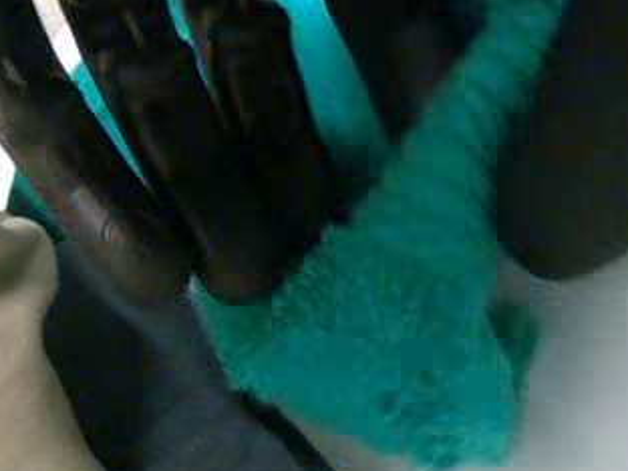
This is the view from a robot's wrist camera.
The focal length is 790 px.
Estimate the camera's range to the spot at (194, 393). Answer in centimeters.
around 16.8 centimetres
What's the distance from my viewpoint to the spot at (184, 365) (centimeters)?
around 17.5 centimetres
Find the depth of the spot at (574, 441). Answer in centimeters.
around 12.4 centimetres
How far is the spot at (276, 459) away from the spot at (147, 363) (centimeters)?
around 4.6 centimetres
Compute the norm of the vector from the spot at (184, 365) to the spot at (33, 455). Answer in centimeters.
around 3.9 centimetres
